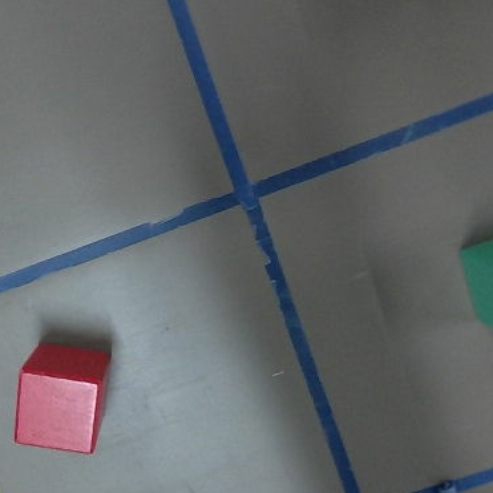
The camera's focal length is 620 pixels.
The width across the small matte red cube at (64,379) works out to 5 cm.
In camera coordinates, the small matte red cube at (64,379) has a depth of 36 cm.
